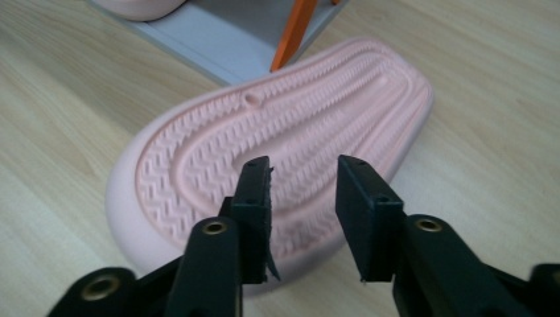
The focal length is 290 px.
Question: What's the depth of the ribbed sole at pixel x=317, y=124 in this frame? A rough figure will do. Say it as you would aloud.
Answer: Seven inches

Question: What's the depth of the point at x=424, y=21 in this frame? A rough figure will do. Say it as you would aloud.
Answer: Twelve inches

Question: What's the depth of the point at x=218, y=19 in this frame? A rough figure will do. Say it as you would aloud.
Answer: Eleven inches

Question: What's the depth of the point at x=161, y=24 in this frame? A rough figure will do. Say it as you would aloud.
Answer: Eleven inches

